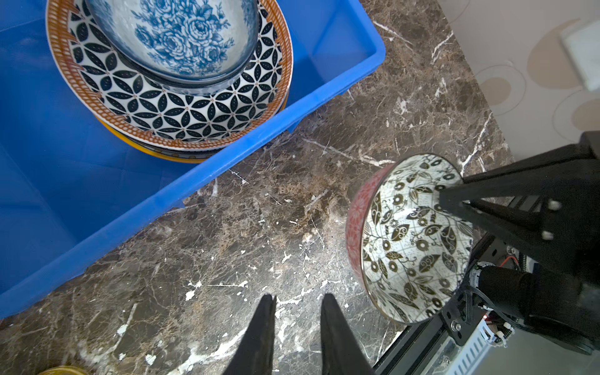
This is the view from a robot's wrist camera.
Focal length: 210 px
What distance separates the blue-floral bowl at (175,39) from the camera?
197 mm
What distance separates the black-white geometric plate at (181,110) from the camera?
215 mm
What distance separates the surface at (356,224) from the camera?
156 mm
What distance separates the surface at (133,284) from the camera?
214 mm
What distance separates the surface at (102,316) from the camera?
203 mm
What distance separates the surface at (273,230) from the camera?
264 mm
